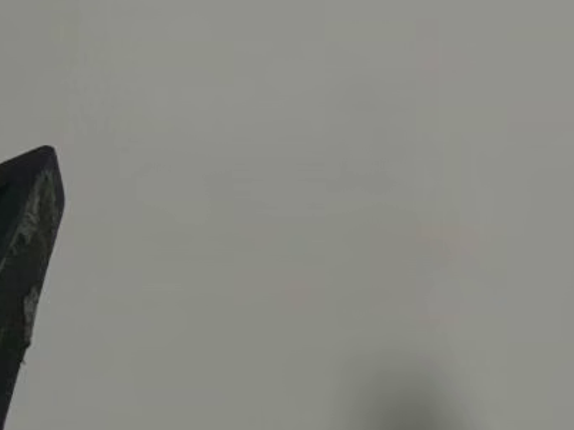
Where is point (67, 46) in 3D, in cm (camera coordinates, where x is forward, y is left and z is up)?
(29.8, 7.1, 5.5)

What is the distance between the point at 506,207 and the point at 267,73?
0.087 m

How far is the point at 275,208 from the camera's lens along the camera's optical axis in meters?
0.244

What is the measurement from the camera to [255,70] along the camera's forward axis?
283 mm

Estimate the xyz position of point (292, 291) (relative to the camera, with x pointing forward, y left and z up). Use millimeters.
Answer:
(225, -2, -18)

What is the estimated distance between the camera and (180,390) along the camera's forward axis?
208mm

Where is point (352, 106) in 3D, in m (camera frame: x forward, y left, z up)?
(0.270, -0.020, 0.032)

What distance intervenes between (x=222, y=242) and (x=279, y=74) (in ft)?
0.226

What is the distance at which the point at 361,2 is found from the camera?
1.001ft

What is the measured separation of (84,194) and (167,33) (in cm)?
7.3

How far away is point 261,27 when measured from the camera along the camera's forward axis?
0.979ft

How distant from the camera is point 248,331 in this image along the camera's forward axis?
0.715ft

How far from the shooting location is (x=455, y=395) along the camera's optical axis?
202mm

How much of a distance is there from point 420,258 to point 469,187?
0.092 feet

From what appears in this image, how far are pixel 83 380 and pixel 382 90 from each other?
12.2 centimetres

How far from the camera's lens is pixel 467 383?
0.204 m

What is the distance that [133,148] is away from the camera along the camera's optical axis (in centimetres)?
26.3
